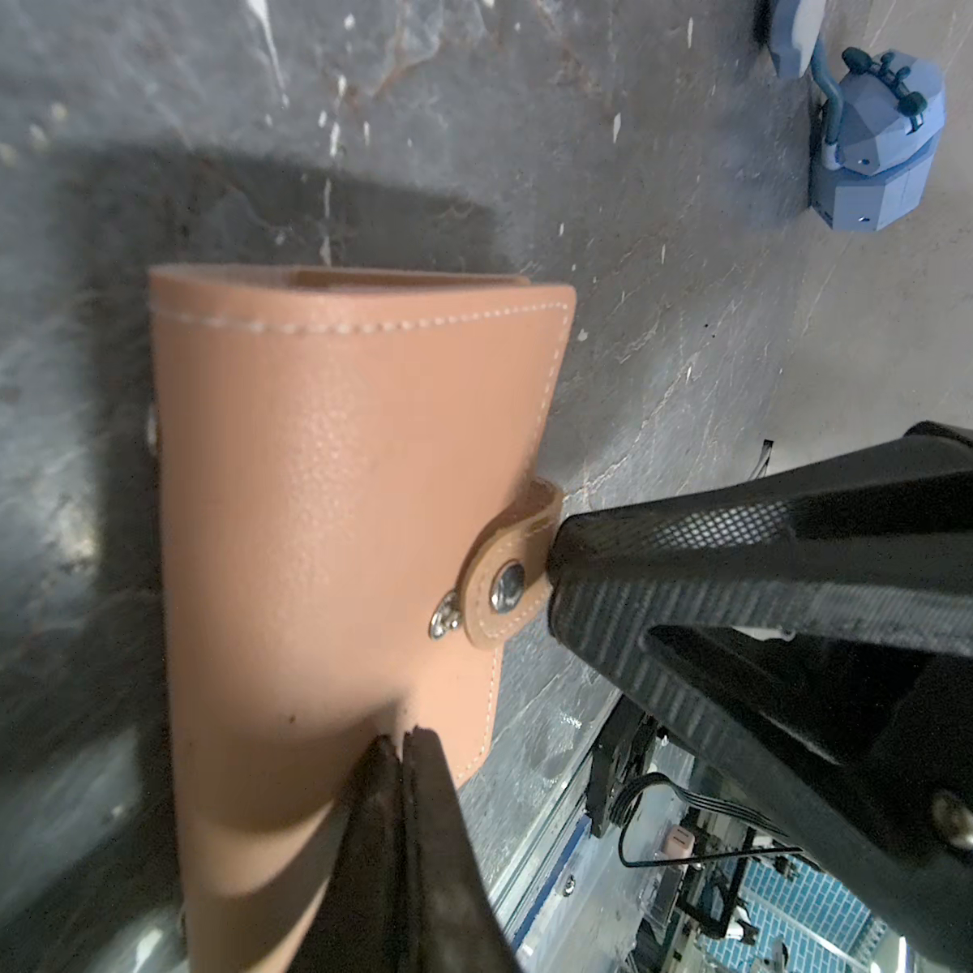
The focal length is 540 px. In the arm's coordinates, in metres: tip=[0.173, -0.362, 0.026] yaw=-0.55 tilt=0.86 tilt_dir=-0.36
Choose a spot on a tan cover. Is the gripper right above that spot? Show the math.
Tan cover: pixel (302, 535)
Going straight down, the gripper lands at: (333, 724)
Gap right in the picture ≈ -0.021 m
Gap up in the picture ≈ 0.052 m
Picture right, in the arm's axes = (cos(yaw), sin(yaw)) = (cos(-0.55), sin(-0.55)) = (0.853, -0.523)
Picture up, in the arm's axes = (-sin(yaw), cos(yaw)) = (0.523, 0.853)
Move = gap right × picture right + gap up × picture up = -0.021 × (0.853, -0.523) + 0.052 × (0.523, 0.853) = (0.009, 0.055) m
New position = tip + move = (0.173, -0.362) + (0.009, 0.055) = (0.182, -0.307) m
Distance to move = √(0.009² + 0.055²) = 0.056 m
Lined up (within 0.02 m)? 0.056 ≥ 0.02, so no
